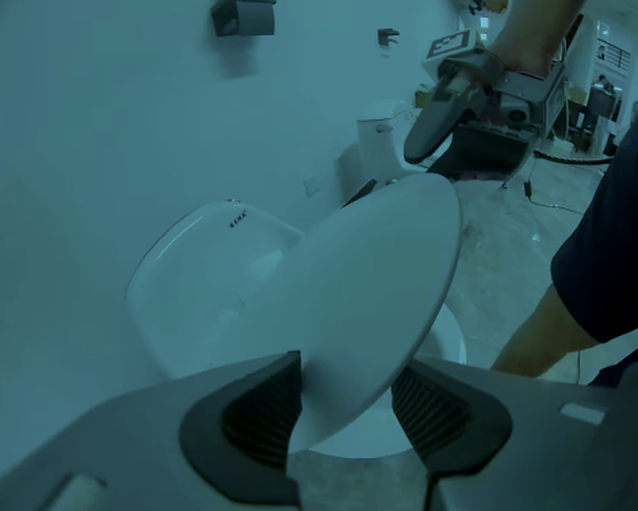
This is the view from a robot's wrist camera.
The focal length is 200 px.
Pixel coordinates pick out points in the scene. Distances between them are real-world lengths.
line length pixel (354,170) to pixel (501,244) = 101.9 centimeters
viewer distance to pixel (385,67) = 110.5 centimeters
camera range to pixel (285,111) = 72.9 centimeters
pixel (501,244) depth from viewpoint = 89.3 centimeters
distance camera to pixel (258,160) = 72.7 centimeters
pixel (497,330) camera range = 61.4 centimeters
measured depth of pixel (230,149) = 63.2 centimeters
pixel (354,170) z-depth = 124.4 centimeters
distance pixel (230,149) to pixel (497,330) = 121.7 centimeters
